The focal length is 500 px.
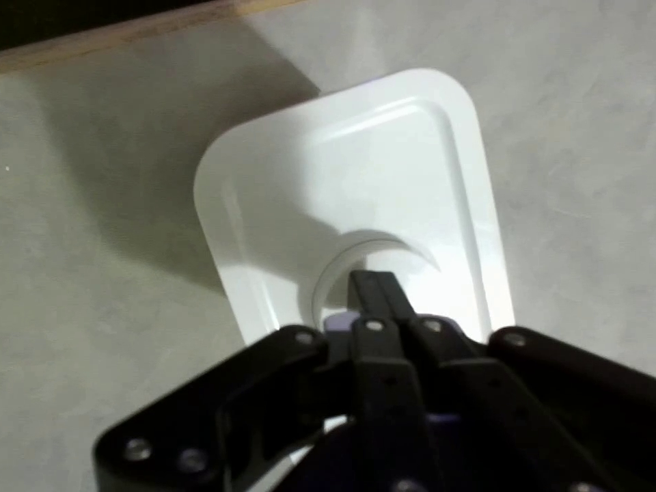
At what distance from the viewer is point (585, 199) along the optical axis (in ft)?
1.313

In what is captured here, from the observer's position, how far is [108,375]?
1.153 feet

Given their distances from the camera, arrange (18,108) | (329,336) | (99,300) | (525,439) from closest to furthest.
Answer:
1. (525,439)
2. (329,336)
3. (18,108)
4. (99,300)

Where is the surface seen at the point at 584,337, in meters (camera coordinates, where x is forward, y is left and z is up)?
(0.439, -0.214, -0.077)

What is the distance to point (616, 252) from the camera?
421mm

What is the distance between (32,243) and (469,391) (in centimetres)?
31.1

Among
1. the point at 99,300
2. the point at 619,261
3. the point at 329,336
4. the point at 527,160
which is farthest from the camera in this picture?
the point at 619,261

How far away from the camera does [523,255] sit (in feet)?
1.318

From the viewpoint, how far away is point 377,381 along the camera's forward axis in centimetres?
9.8

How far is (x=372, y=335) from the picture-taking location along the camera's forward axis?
124mm

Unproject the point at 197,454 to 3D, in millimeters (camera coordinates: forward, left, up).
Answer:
(85, 23, -36)

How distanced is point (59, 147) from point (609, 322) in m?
0.443

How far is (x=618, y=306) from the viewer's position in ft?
1.435

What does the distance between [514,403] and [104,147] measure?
291 mm

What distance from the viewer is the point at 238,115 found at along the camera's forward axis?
32.1cm

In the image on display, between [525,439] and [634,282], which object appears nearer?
[525,439]

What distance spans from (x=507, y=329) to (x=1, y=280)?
12.65 inches

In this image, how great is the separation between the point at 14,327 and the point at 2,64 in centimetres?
17.1

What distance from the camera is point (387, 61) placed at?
334 millimetres

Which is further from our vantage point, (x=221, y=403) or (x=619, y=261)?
(x=619, y=261)

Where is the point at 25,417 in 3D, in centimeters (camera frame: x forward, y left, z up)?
(34.6, 21.8, -12.4)

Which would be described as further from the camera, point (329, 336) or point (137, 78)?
point (137, 78)

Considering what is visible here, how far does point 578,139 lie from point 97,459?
39.3cm
